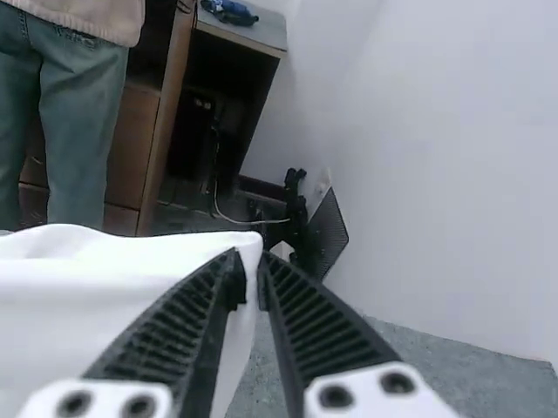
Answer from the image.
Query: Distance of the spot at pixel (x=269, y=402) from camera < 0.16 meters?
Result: no
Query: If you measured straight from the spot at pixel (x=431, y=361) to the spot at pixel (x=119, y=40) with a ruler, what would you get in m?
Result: 0.733 meters
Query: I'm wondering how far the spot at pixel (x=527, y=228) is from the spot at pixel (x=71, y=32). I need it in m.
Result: 0.806 meters
